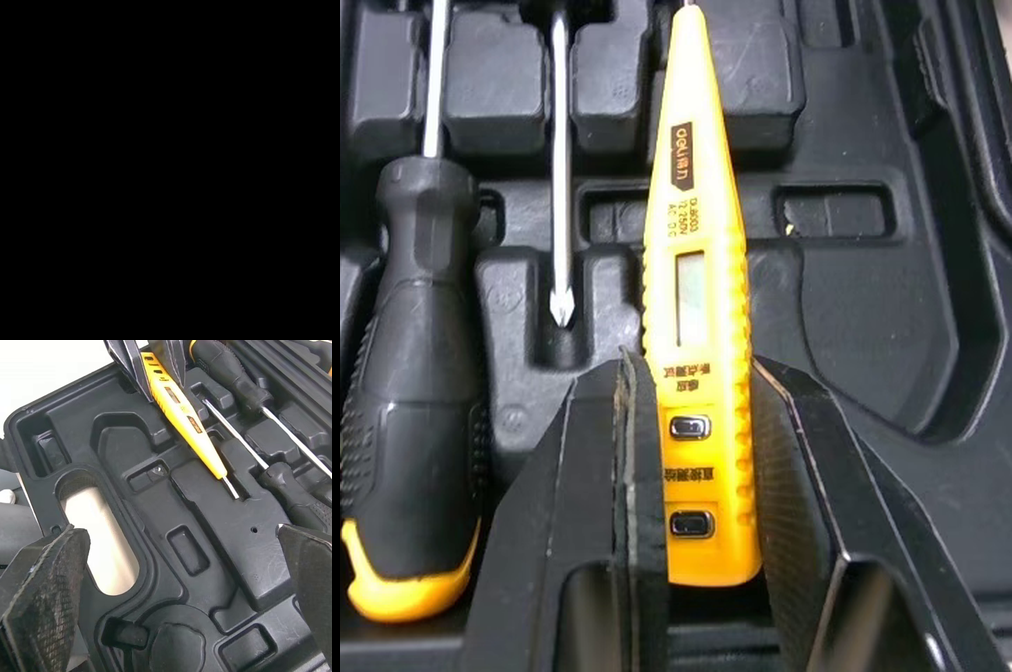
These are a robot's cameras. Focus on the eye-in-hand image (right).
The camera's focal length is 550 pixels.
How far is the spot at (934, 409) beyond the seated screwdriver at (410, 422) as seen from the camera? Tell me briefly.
Estimated 2.1 cm.
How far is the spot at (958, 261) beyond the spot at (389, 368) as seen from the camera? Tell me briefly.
Estimated 2.5 cm.
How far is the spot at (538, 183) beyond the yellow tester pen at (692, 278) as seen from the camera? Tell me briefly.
Estimated 2.5 cm.
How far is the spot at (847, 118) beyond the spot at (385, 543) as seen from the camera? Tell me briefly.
Estimated 4.3 cm.
